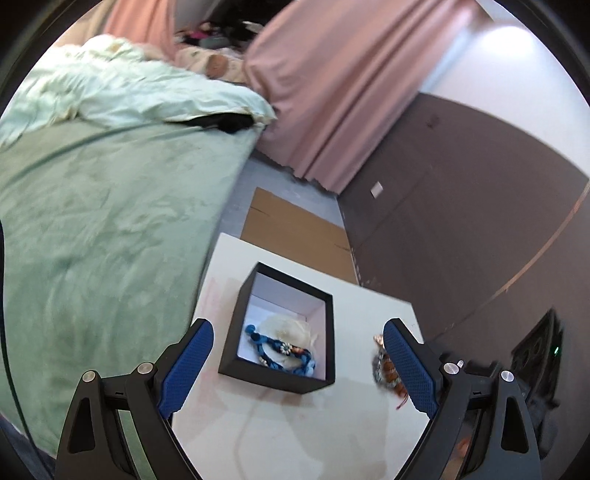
Is point [207, 98] nearer the camera than point [389, 396] is?
Answer: No.
farther from camera: point [354, 281] or point [236, 307]?
Answer: Point [354, 281].
Camera-to-point [197, 91] range?
Answer: 22.4 inches.
Hey, which is nearer the camera, point [375, 244] or point [412, 199]?
Answer: Point [412, 199].
Point [389, 396] is how far from point [354, 281]?
Answer: 38.0 inches.
